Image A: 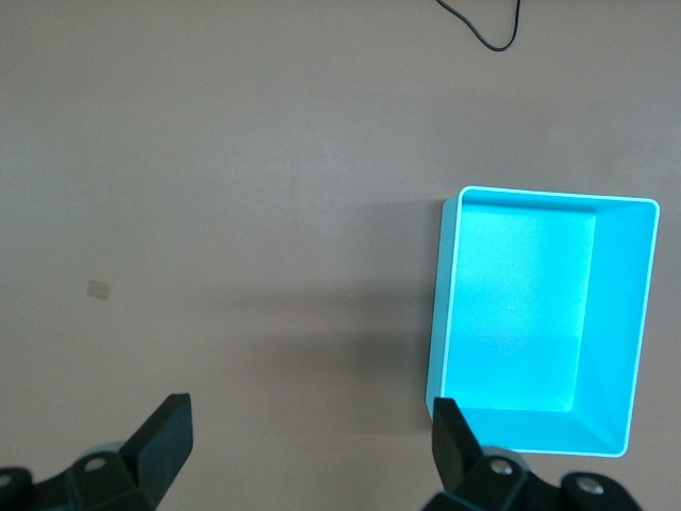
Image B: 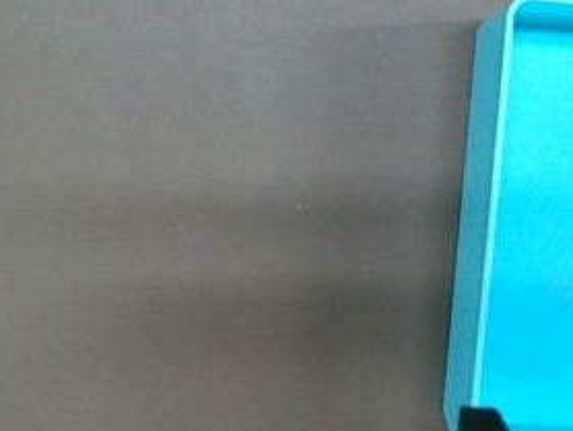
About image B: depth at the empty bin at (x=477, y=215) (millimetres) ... 533
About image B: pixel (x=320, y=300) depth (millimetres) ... 598
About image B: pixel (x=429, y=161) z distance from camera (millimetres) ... 582
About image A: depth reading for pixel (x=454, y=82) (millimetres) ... 562
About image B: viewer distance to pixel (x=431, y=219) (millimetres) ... 590
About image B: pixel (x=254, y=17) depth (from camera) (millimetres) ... 559
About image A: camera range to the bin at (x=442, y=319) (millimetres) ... 522
